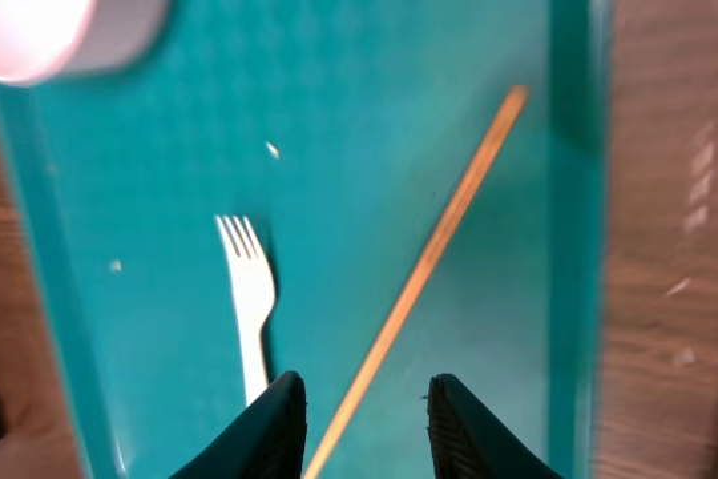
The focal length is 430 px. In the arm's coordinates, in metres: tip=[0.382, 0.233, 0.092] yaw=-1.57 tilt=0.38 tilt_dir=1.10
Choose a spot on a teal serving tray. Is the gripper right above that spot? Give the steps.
Teal serving tray: pixel (364, 84)
Where the gripper would land: (442, 270)
Error right in the picture ≈ -0.034 m
Error up in the picture ≈ 0.073 m
Picture right, in the arm's axes = (cos(yaw), sin(yaw)) = (cos(-1.57), sin(-1.57)) = (0.001, -1.000)
Picture up, in the arm's axes = (-sin(yaw), cos(yaw)) = (1.000, 0.001)
Move = error right × picture right + error up × picture up = -0.034 × (0.001, -1.000) + 0.073 × (1.000, 0.001) = (0.073, 0.034) m
Target = tip + move = (0.382, 0.233) + (0.073, 0.034) = (0.455, 0.267) m
Distance to move = √(0.073² + 0.034²) = 0.081 m
Lined up (within 0.02 m)? 0.081 ≥ 0.02, so no
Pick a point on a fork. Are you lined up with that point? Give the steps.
Fork: pixel (253, 285)
Where the gripper would land: (442, 270)
Error right in the picture ≈ -0.093 m
Error up in the picture ≈ -0.020 m
Picture right, in the arm's axes = (cos(yaw), sin(yaw)) = (cos(-1.57), sin(-1.57)) = (0.001, -1.000)
Picture up, in the arm's axes = (-sin(yaw), cos(yaw)) = (1.000, 0.001)
Move = error right × picture right + error up × picture up = -0.093 × (0.001, -1.000) + (-0.020) × (1.000, 0.001) = (-0.020, 0.093) m
Target = tip + move = (0.382, 0.233) + (-0.020, 0.093) = (0.362, 0.326) m
Distance to move = √((-0.020)² + 0.093²) = 0.095 m
Lined up (within 0.02 m)? 0.095 ≥ 0.02, so no
